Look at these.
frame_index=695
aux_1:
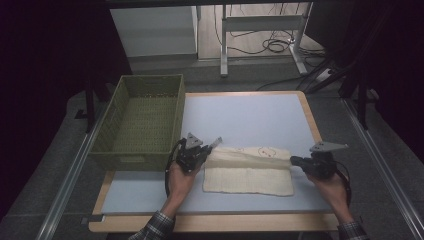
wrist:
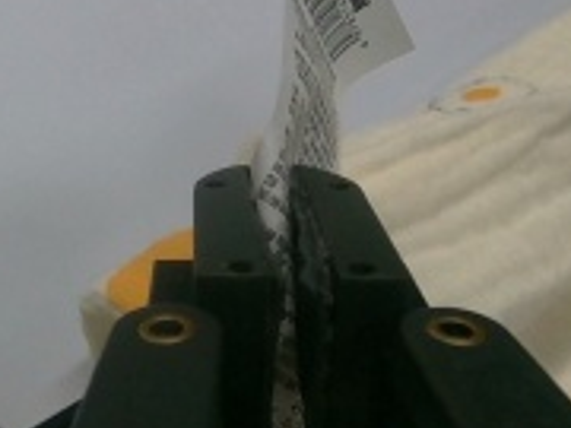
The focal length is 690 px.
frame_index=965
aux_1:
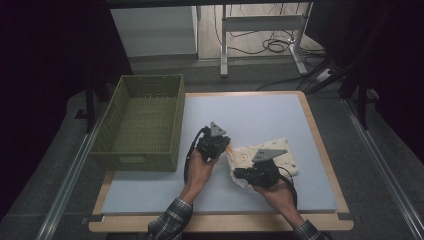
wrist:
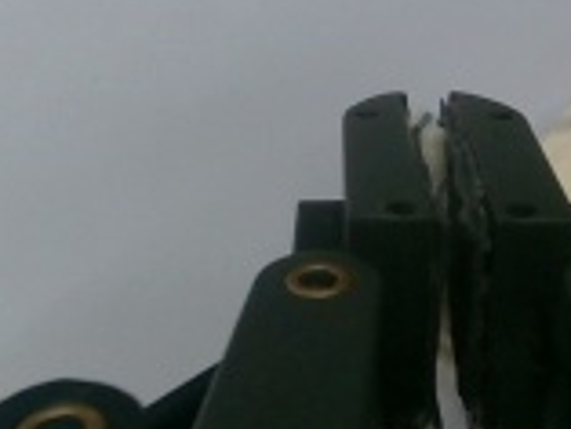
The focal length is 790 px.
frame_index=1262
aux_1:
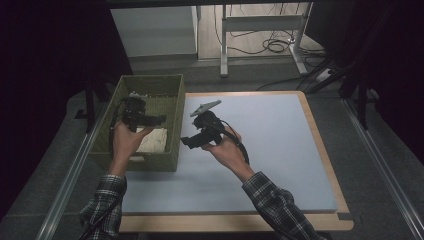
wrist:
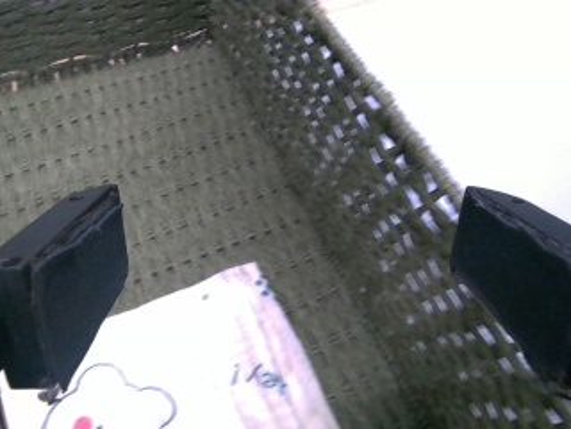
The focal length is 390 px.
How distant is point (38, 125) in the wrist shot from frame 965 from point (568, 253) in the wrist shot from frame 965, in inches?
approx. 6.5 inches
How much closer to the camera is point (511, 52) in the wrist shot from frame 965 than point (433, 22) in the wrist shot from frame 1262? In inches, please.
5.9 inches
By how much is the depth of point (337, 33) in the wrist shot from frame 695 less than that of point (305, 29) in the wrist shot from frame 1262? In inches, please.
2.2 inches
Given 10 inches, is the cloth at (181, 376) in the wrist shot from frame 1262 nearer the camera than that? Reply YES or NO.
YES
